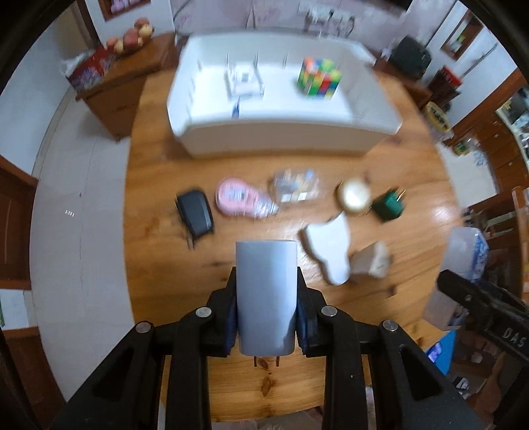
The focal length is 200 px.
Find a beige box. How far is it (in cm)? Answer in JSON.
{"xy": [372, 260], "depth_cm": 19.9}
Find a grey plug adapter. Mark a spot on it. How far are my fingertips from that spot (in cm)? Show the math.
Where the fingertips would meet: pixel (264, 274), depth ≈ 13.1 cm
Grey plug adapter: pixel (196, 212), depth ≈ 22.1 cm
Forward = object depth - fingertip depth = 22.1 - 13.1 = 9.0 cm
Right of the fingertips ≈ -7.7 cm
Down from the fingertips ≈ -4.5 cm
Total distance = sqrt(forward^2 + right^2 + down^2) = sqrt(9.0^2 + (-7.7)^2 + (-4.5)^2) = 12.7 cm
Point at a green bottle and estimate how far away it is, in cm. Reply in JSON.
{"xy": [388, 205], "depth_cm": 23.9}
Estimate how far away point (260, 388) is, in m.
0.198
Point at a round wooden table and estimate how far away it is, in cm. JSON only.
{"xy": [159, 198], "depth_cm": 24.3}
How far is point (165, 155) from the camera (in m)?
0.258
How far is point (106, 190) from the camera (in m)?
0.861
